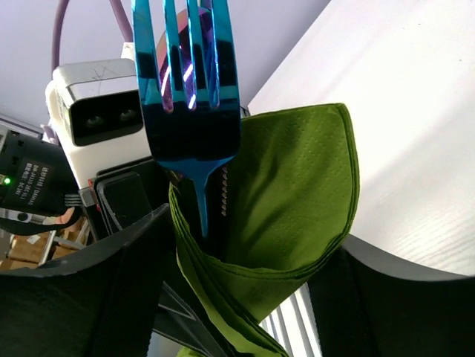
**If the camera focused exactly on the fork at (191, 135), would the small black label at (44, 182) be blurred because it lies in front of the focus or behind the focus?**
Behind the focus

**A person facing toward the camera: which side of the small black label at (44, 182) is the fork at (191, 135) on for them, left or right?**
Left

**To crop this photo so the fork at (191, 135) is cut out but the small black label at (44, 182) stays in, which side should be trimmed: left or right?**
Right

**Would `dist(the small black label at (44, 182)) > dist(the fork at (191, 135))` evaluate to true, with dist measured from the camera?**
Yes

